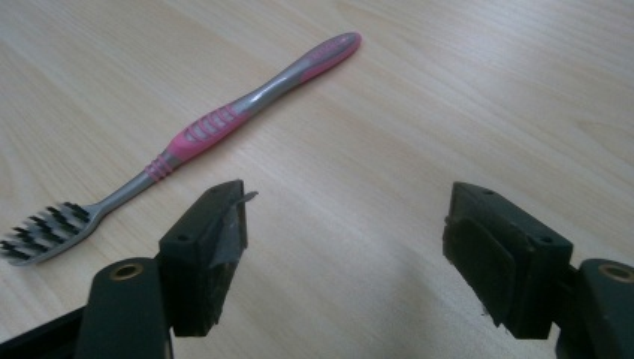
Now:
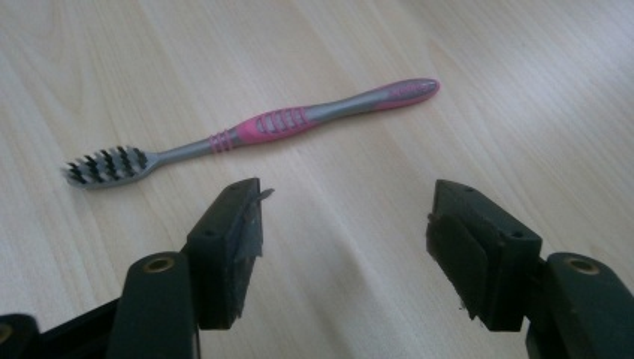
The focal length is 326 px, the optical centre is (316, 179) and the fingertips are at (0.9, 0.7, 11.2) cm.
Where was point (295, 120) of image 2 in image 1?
[223, 118]
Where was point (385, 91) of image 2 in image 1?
[305, 59]
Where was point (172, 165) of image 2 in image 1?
[119, 209]
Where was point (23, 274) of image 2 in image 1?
out of view
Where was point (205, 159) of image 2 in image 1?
[150, 191]
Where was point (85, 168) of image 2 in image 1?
[18, 240]
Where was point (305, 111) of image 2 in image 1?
[231, 106]
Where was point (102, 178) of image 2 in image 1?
[43, 246]
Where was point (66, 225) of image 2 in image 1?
[24, 308]
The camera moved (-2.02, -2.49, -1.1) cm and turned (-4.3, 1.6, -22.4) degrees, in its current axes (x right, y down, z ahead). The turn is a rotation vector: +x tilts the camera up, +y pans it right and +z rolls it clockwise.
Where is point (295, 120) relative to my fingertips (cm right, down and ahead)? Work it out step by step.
In image 1: (223, 118)
Lens distortion: small
Without the rotation = (223, 118) rotated by (4.3, -1.6, 22.4) degrees = (247, 59)
Disparity in y = 59 - 120 = -61 px
Pixels from centre = 59 - 179 = -120 px
Depth = (focal length * move down - pixels from centre * move ahead) / disparity = (326 * (-2.49) - (-120) * (-1.1)) / (-61) = (-811.74 - 132) / (-61) = -943.74 / (-61) = 15.5 cm
Right of the camera = (x - centre x) * depth / focal length = (295 - 316) * 15.5 / 326 = -1.0 cm
Down from the camera = (y - centre y) * depth / focal length = (120 - 179) * 15.5 / 326 = -2.8 cm
Offset = (right, down, depth) - fingertips = (-1.0, -2.8, 15.5) - (0.9, 0.7, 11.2) = (-1.9, -3.5, 4.3) cm
Between the fingers? no
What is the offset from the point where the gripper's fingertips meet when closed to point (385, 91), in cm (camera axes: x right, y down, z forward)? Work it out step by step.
In image 1: (305, 59)
Lens distortion: small
Without the rotation = (305, 59) rotated by (4.3, -1.6, 22.4) degrees = (348, 34)
Disparity in y = 34 - 91 = -57 px
Pixels from centre = 34 - 179 = -145 px
Depth = (focal length * move down - pixels from centre * move ahead) / disparity = (326 * (-2.49) - (-145) * (-1.1)) / (-57) = (-811.74 - 159.5) / (-57) = -971.24 / (-57) = 17.0 cm
Right of the camera = (x - centre x) * depth / focal length = (385 - 316) * 17.0 / 326 = 3.6 cm
Down from the camera = (y - centre y) * depth / focal length = (91 - 179) * 17.0 / 326 = -4.6 cm
Offset = (right, down, depth) - fingertips = (3.6, -4.6, 17.0) - (0.9, 0.7, 11.2) = (2.7, -5.3, 5.8) cm
Between the fingers? no
